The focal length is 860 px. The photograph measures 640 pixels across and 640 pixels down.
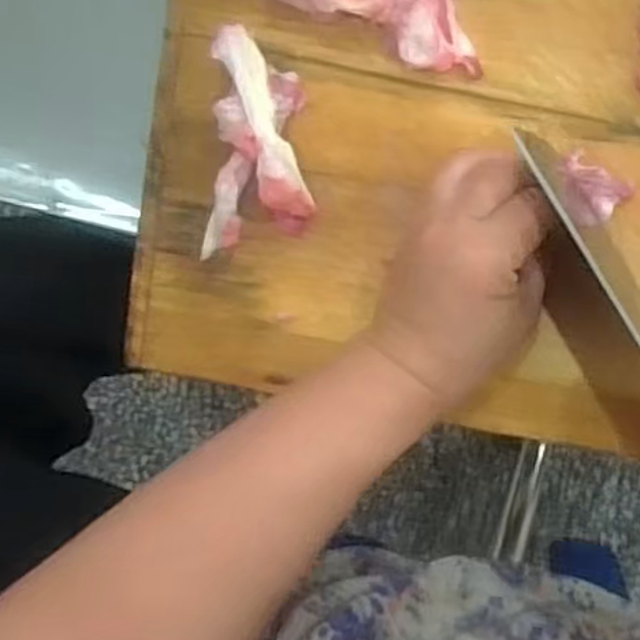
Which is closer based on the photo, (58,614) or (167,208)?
(58,614)

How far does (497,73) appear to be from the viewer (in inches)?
17.14

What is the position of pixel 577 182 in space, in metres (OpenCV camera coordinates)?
(0.132, -0.070, 0.421)

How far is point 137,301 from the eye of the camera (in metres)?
0.489

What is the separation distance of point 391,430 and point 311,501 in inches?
1.93

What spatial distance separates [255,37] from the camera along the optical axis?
466mm

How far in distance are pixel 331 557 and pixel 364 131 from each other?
23.7cm

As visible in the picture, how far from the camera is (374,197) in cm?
46.1

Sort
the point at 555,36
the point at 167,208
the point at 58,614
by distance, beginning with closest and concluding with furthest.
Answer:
the point at 58,614 < the point at 555,36 < the point at 167,208

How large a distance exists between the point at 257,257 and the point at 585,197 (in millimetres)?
178

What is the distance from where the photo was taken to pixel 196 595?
13.03 inches

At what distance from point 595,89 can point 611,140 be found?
2.8cm

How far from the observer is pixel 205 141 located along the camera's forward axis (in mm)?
483

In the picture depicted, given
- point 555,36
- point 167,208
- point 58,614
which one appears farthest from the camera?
point 167,208

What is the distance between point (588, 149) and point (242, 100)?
0.180 meters

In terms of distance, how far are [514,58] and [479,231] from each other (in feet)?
0.376

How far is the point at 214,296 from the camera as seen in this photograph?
0.480m

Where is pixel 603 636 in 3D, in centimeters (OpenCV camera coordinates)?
(13.7, 15.1, 40.5)

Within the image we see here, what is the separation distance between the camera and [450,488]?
0.929 meters

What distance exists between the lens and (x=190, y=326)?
483mm

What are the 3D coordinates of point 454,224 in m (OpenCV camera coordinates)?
(0.063, -0.044, 0.386)
